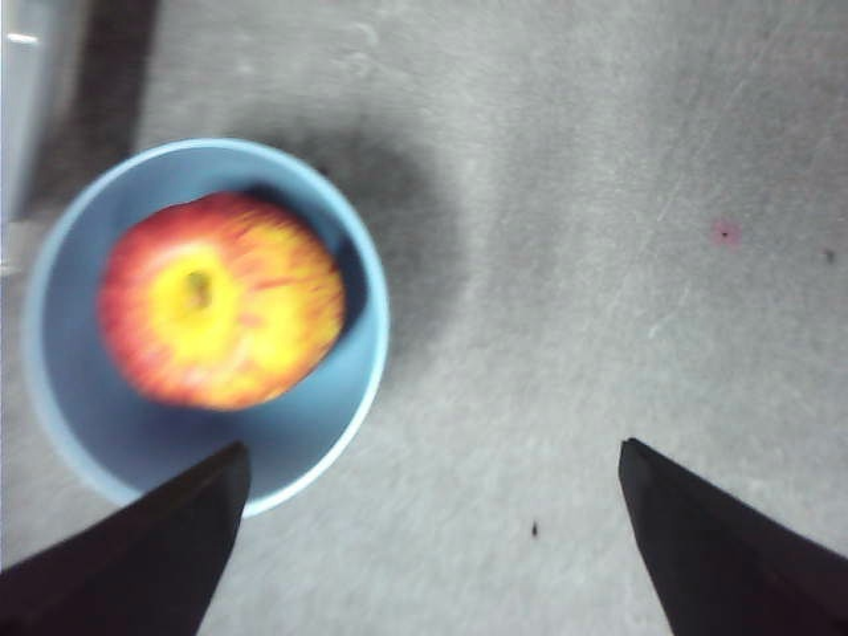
Query: am i left of the apple at pixel <221, 294>
Result: Nope
Query: Give the lateral move that would center the gripper on the blue bowl at pixel <127, 443>. (Unit: inches)
Result: 4.2 to the left
Query: Up or down from the gripper's aim in the wrist cam: how far to the apple at pixel <221, 294>? (Unit: inches)
Result: 0.5 up
